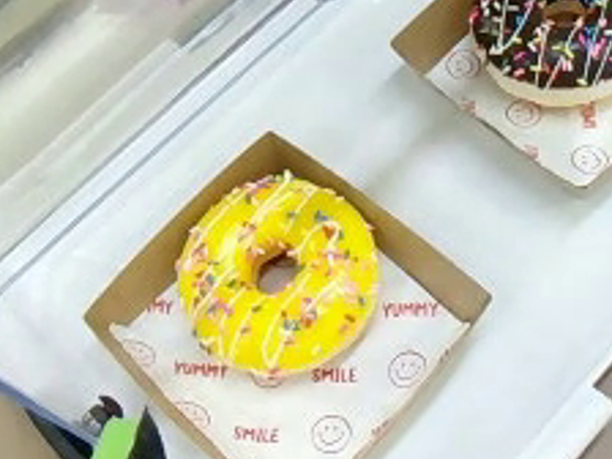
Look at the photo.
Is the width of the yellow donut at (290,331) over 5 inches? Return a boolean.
false

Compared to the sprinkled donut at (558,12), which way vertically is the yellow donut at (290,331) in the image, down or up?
down

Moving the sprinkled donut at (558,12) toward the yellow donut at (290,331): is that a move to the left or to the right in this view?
left

